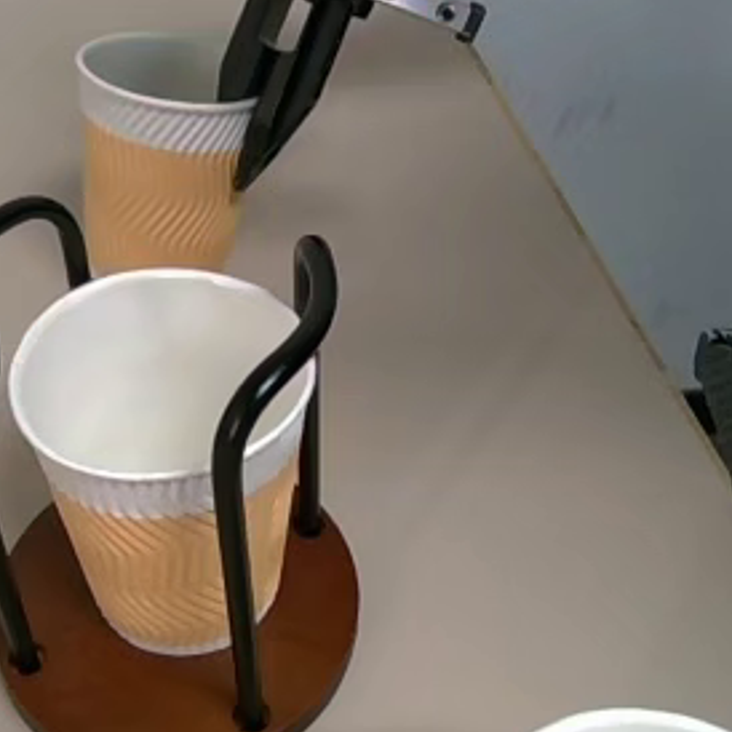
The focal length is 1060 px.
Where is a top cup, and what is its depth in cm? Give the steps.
Location: (161, 132)
Edge pixels: (87, 154), (239, 149)
Size in the image = √((239 - 87)² + (154 - 149)²) = 152 px
Real size ≈ 5.6 cm
Depth = focal length × real size / size in the image = 1060 × 5.6 / 152 = 39.1 cm
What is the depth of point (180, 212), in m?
0.384
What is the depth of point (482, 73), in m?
0.540
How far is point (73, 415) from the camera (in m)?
0.275
